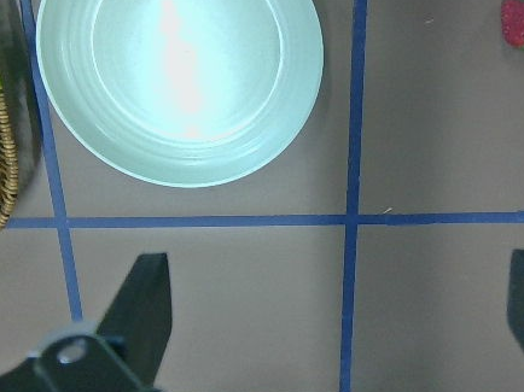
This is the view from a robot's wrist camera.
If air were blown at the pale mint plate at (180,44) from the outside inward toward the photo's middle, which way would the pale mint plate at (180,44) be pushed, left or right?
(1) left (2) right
(2) right
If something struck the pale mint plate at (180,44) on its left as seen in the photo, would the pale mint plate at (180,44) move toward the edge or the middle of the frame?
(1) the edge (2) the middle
(2) the middle
